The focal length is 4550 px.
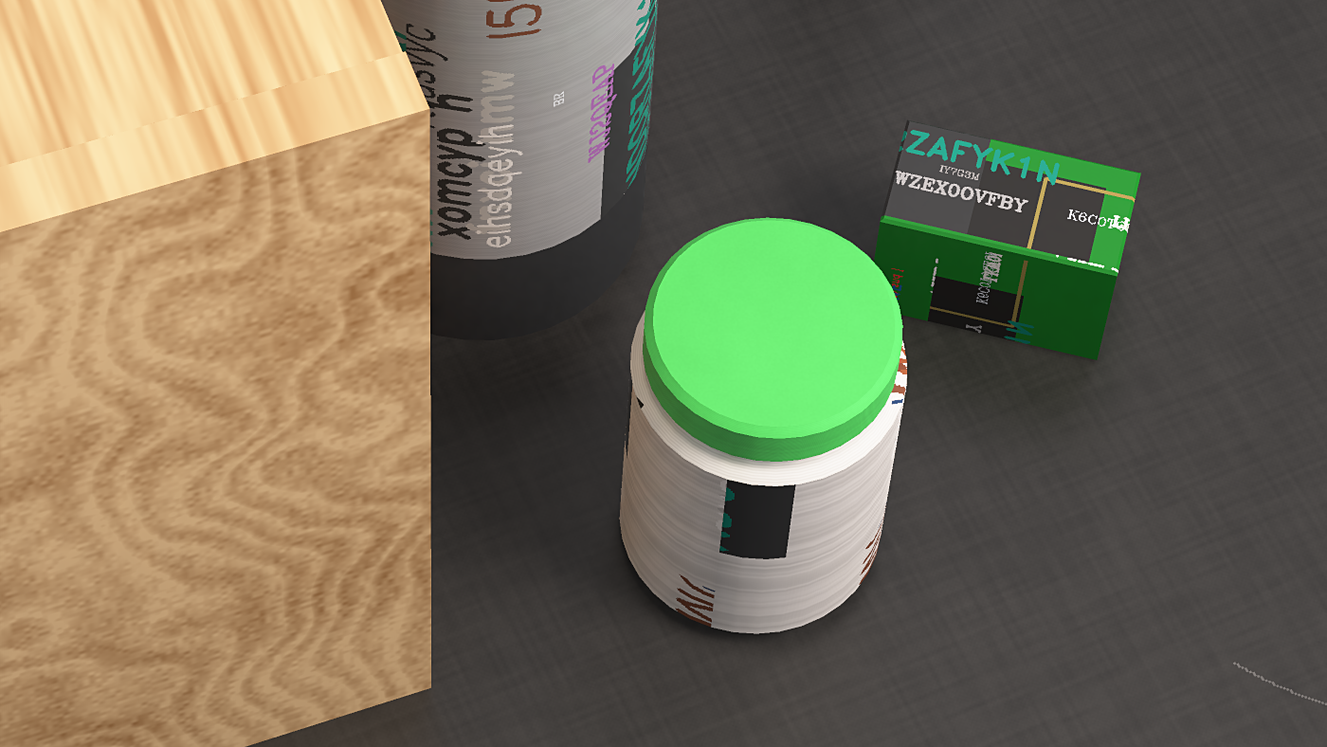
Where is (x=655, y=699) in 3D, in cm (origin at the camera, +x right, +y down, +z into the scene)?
(-0.2, 8.2, 114.8)

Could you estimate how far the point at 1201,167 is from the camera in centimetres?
123.8

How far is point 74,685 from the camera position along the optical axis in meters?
1.08

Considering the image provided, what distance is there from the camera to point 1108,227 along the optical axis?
1.18 m

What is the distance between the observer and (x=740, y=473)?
1.09 metres

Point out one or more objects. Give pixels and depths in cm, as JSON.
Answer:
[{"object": "box", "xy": [1004, 238], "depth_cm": 117.2}]

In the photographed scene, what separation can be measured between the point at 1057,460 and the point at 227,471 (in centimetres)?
26.3

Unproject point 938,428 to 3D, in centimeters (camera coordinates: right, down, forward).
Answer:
(7.2, 1.4, 119.2)

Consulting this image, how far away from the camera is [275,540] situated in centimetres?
105.3

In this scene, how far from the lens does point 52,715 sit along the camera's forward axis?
3.558 ft

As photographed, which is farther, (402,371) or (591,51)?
(591,51)

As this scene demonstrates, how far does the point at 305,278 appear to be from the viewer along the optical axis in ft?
3.16

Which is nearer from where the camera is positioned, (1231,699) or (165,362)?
(165,362)

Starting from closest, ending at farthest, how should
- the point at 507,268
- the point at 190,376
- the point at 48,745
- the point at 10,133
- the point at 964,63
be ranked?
the point at 10,133 < the point at 190,376 < the point at 48,745 < the point at 507,268 < the point at 964,63

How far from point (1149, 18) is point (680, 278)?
8.98 inches

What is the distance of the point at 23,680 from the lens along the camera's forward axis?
106.4 cm

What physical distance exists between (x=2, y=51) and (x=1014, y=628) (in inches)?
13.77

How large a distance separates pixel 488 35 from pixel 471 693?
174mm
